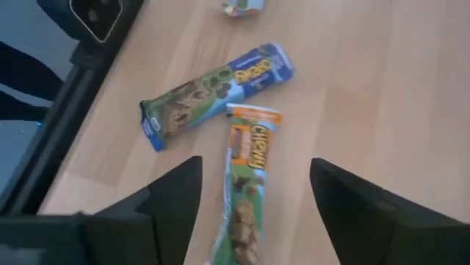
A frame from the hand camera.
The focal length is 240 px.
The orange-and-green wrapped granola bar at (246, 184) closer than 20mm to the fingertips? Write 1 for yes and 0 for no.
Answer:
0
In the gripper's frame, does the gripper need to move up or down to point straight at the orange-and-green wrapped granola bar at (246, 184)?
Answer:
down
